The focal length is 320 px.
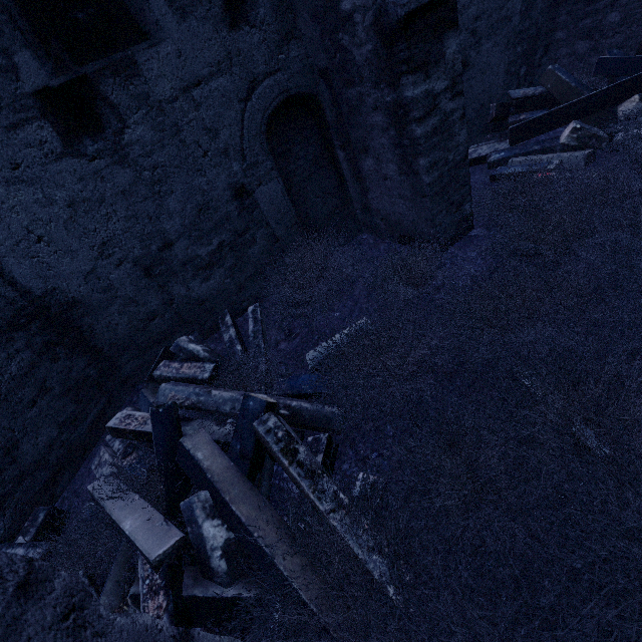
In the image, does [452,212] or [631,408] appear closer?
[631,408]

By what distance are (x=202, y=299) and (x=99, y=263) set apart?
111 cm

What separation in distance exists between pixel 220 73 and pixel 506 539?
4.30m

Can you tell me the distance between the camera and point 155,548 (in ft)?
5.95

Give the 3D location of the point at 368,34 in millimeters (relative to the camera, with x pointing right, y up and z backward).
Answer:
(405, 2433, -2727)

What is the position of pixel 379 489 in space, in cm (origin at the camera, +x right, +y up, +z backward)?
(33, -93, -178)

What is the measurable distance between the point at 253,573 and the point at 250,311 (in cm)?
280

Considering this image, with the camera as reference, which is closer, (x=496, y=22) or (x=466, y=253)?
(x=466, y=253)

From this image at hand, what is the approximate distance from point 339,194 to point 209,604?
430 cm

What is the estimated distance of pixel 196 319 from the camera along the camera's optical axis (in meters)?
4.08

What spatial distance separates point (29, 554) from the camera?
2.46 metres

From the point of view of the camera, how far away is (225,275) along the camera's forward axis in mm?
4039

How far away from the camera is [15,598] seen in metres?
0.69

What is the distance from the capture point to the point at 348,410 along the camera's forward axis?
2264 millimetres

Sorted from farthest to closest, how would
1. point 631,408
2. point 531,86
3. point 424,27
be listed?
point 531,86, point 424,27, point 631,408

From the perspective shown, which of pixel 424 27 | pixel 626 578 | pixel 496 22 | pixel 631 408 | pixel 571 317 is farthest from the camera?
pixel 496 22

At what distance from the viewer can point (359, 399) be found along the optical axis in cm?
232

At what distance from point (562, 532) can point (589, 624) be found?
32 cm

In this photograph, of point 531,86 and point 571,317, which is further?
point 531,86

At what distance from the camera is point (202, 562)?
1.87 m

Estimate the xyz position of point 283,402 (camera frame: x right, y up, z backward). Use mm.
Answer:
(-301, -655, -2572)

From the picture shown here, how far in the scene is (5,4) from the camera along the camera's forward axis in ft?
8.59

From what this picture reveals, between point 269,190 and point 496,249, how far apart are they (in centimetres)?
267
